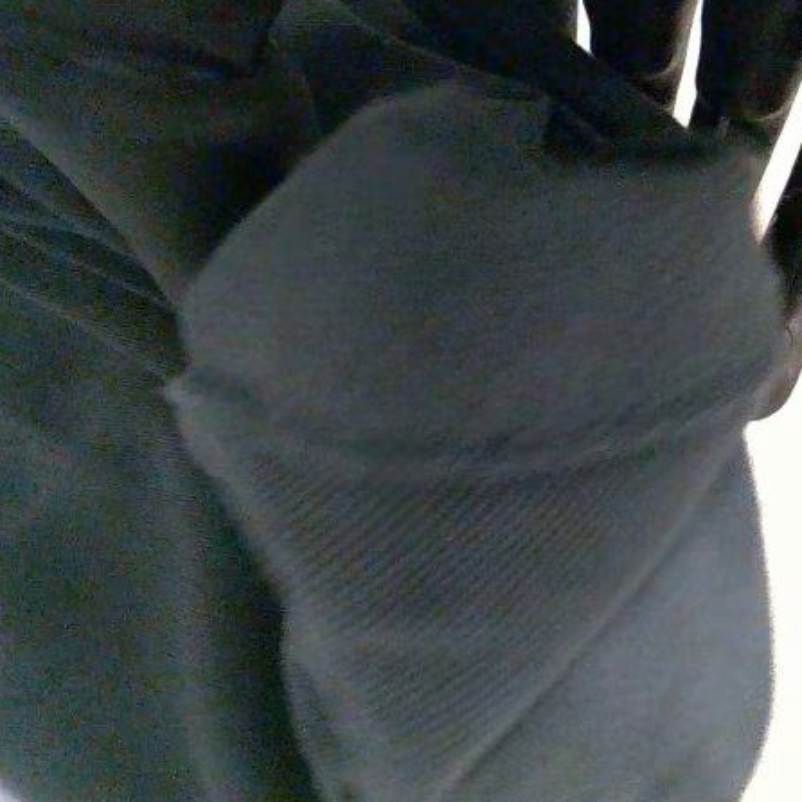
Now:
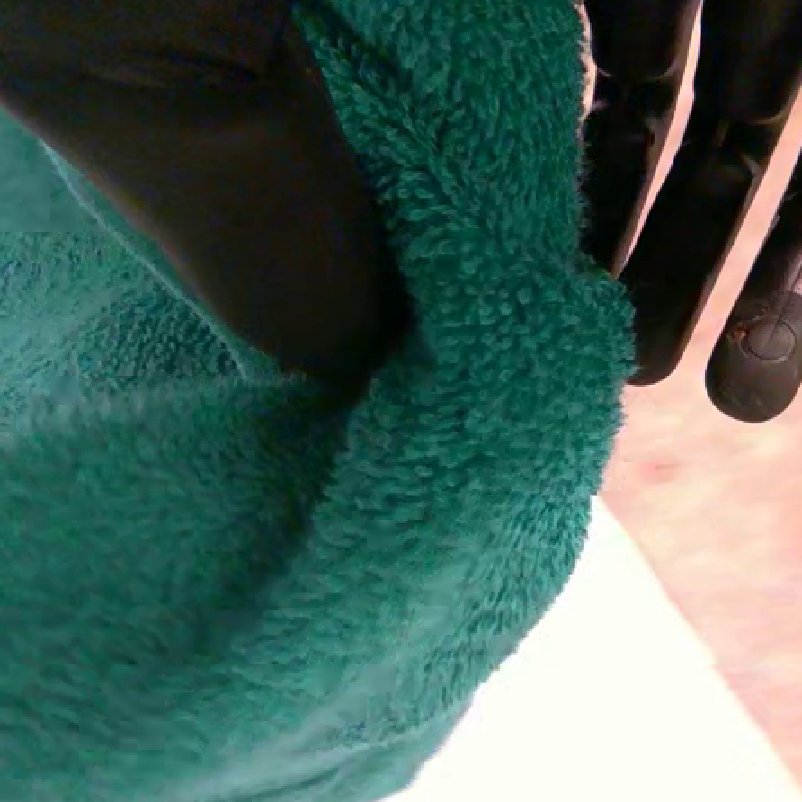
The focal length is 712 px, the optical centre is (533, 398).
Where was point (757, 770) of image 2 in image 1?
out of view
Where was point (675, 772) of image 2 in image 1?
out of view
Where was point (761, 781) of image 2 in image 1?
out of view
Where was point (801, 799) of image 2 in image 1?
out of view
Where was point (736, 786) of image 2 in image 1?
out of view
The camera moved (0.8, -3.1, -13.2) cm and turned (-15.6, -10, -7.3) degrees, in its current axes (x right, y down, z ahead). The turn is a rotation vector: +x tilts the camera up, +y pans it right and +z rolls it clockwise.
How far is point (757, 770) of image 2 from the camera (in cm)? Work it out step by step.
In image 1: out of view, so can't triangulate
Estimated depth ≈ 60.0 cm
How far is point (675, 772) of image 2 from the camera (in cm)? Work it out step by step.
In image 1: out of view, so can't triangulate
Estimated depth ≈ 49.6 cm
